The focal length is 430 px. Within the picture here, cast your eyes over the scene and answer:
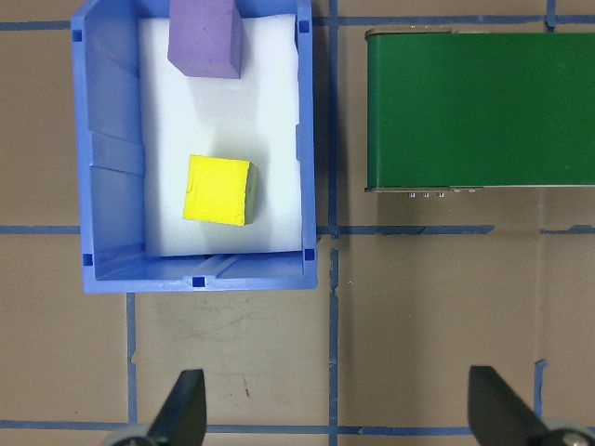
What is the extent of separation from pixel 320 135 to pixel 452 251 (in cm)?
20.0

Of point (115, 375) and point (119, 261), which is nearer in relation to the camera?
point (119, 261)

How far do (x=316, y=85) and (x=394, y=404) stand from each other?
1.246 feet

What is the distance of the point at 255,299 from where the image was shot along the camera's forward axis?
501 millimetres

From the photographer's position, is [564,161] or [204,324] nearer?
[564,161]

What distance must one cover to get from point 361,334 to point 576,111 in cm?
31.8

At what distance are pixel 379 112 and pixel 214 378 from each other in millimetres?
353

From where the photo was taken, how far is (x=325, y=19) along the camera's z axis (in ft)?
1.58

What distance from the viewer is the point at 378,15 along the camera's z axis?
0.48 metres

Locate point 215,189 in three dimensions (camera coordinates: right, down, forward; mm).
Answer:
(-85, -34, 426)

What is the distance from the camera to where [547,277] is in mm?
488

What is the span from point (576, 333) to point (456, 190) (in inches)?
9.34

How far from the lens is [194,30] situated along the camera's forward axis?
394mm

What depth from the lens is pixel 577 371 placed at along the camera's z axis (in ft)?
1.61

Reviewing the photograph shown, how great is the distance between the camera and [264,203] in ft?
1.53

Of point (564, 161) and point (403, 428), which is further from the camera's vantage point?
point (403, 428)

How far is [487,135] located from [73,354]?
521 mm

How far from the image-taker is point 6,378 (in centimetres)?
51.7

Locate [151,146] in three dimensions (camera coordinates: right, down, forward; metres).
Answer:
(-0.163, -0.084, 0.468)

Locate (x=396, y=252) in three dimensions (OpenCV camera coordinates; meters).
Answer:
(0.109, 0.033, 0.492)

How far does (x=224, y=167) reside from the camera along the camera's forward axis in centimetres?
42.5
